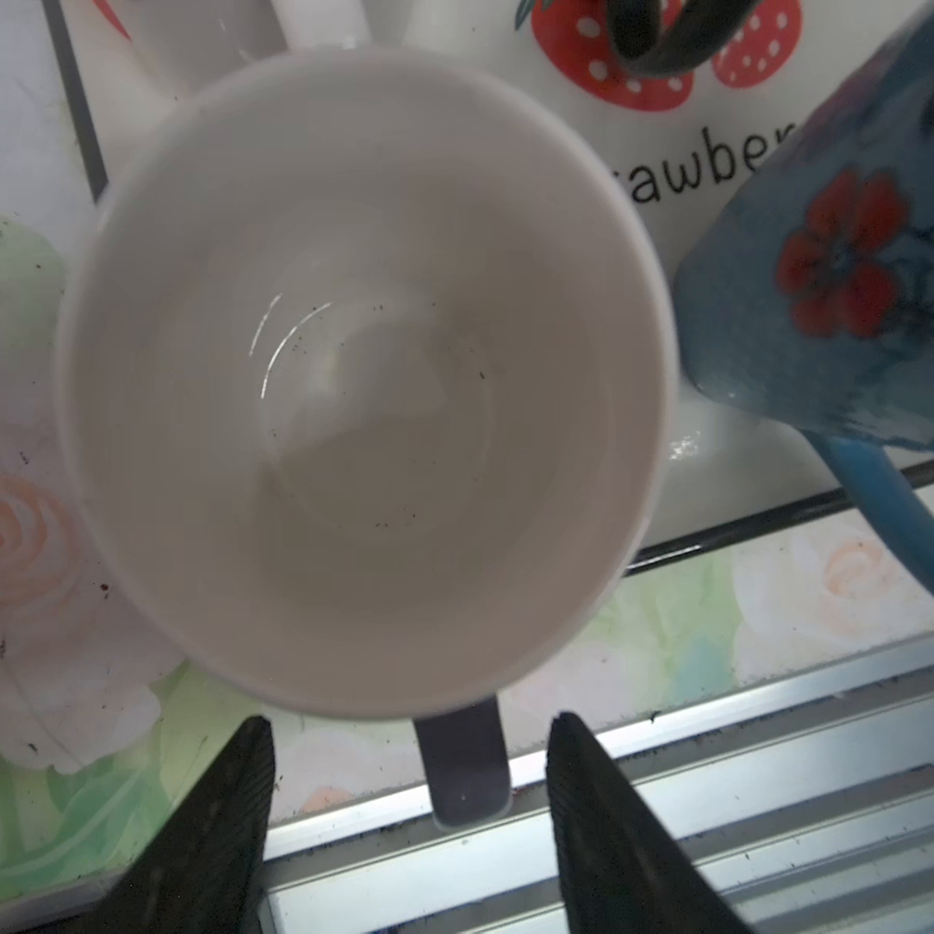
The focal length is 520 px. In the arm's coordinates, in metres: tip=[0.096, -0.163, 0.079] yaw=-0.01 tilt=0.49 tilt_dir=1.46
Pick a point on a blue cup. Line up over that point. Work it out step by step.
Blue cup: pixel (882, 282)
Going straight down, the gripper lands at: (395, 628)
Offset right in the picture ≈ 0.071 m
Offset up in the picture ≈ 0.075 m
Picture right, in the arm's axes = (cos(yaw), sin(yaw)) = (cos(-0.01), sin(-0.01)) = (1.000, -0.010)
Picture up, in the arm's axes = (-sin(yaw), cos(yaw)) = (0.010, 1.000)
Move = offset right × picture right + offset up × picture up = 0.071 × (1.000, -0.010) + 0.075 × (0.010, 1.000) = (0.072, 0.074) m
Target = tip + move = (0.096, -0.163) + (0.072, 0.074) = (0.168, -0.089) m
Distance to move = √(0.072² + 0.074²) = 0.103 m
Lined up before the move (within 0.02 m)? 0.103 ≥ 0.02, so no
